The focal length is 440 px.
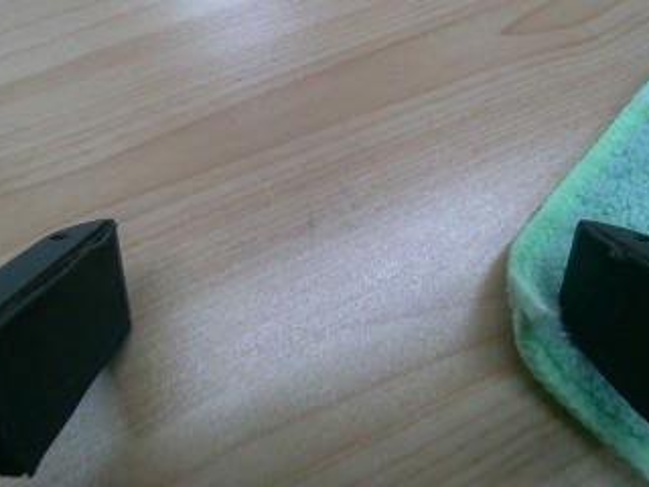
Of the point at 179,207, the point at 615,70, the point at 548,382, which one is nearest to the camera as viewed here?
the point at 548,382

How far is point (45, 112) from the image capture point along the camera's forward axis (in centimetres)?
11.4

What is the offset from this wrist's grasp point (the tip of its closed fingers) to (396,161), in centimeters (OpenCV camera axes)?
(1.1, -2.3, 0.0)

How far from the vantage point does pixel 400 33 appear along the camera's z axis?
0.425ft

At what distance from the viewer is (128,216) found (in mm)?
103

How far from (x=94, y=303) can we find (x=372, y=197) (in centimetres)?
6.5

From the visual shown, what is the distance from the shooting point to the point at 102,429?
8.5cm

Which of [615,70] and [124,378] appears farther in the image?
[615,70]

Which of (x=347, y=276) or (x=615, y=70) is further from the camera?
(x=615, y=70)

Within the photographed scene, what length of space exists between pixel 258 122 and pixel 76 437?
0.270ft

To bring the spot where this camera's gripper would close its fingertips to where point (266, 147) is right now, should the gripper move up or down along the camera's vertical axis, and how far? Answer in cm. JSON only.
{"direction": "up", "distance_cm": 2.7}

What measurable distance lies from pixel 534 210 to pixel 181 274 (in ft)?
0.279

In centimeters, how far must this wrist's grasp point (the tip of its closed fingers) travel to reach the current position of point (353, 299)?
1.7

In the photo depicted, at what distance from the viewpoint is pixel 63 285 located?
2.55 inches

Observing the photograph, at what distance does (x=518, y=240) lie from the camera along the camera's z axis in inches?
3.90

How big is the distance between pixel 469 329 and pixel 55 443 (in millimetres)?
87

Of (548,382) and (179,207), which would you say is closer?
(548,382)

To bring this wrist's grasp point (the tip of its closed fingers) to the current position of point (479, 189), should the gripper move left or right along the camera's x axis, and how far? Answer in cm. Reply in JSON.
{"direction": "right", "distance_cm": 3.1}

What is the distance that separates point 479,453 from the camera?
87 mm

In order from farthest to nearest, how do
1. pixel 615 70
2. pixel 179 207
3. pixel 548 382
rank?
pixel 615 70
pixel 179 207
pixel 548 382

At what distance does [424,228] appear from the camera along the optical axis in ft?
0.345

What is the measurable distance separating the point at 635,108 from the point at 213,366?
11.9 centimetres

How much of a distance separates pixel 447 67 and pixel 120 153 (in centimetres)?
9.2

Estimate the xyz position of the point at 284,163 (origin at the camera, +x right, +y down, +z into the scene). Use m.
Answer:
(-0.010, -0.020, 0.111)

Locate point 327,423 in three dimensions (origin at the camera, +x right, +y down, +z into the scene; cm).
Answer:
(0.1, 3.6, 8.8)

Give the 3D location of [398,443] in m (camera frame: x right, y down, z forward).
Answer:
(0.015, 0.039, 0.087)

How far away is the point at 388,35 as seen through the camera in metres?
0.129
